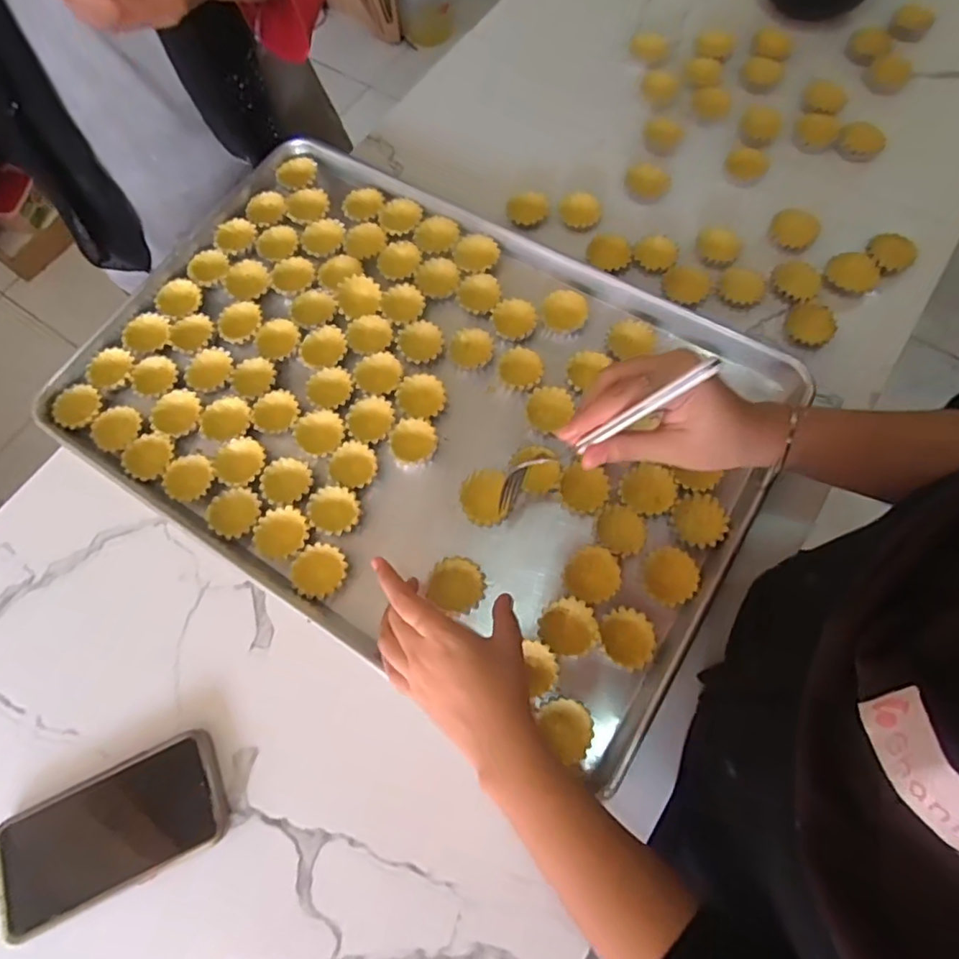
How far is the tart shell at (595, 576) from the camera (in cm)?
46.6
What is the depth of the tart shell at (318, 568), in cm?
47.9
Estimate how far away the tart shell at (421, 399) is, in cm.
53.0
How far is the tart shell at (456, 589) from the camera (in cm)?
47.1
